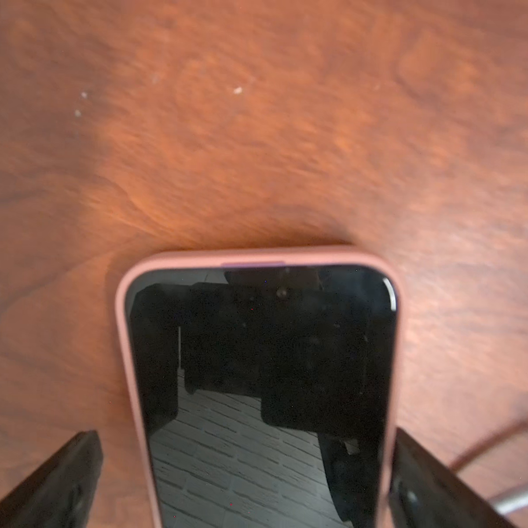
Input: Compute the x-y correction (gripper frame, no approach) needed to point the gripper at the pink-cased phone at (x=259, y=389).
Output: Move 5 mm to the right and 17 mm up.
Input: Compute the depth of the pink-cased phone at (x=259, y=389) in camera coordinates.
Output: The pink-cased phone at (x=259, y=389) sits about 90 mm away.
